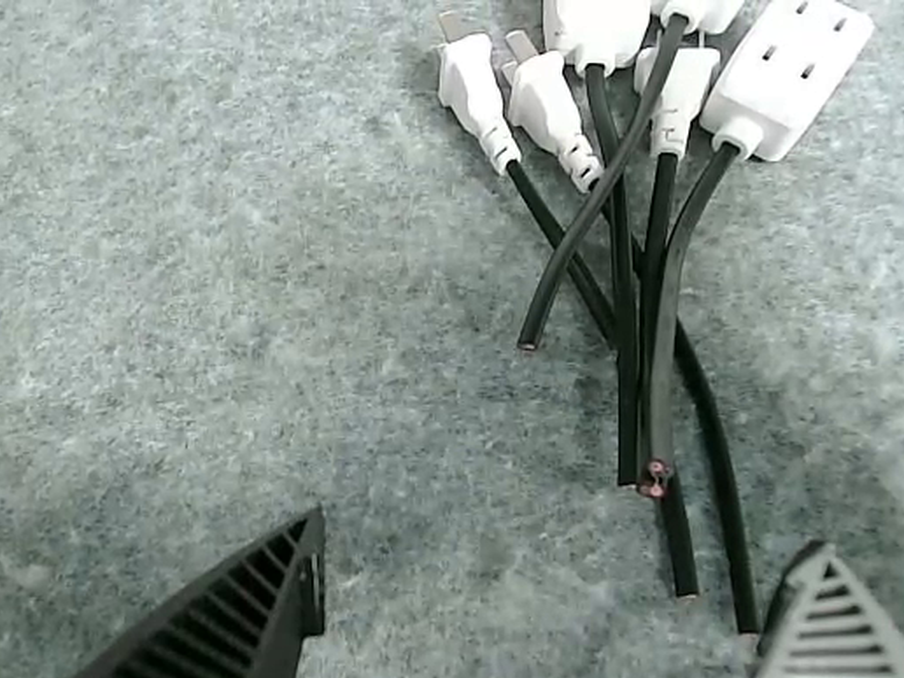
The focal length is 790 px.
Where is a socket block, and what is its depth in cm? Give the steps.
Position in the image: (787, 72)
Endpoints: (740, 45), (825, 104)
Size in the image = √((825 - 740)² + (104 - 45)²) = 103 px
Actual size ≈ 2.8 cm
Distance from the camera = focal length · actual size / size in the image = 790 · 2.8 / 103 = 21.5 cm
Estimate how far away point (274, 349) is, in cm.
21.1
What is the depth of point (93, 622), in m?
0.18
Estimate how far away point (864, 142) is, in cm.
23.4
